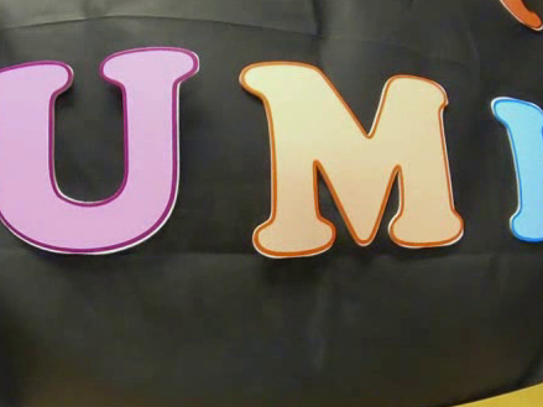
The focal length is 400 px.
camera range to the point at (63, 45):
482 millimeters
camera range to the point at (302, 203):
507 millimeters
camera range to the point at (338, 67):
561 millimeters
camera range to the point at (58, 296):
445 millimeters
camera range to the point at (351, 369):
518 millimeters
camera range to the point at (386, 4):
615 millimeters
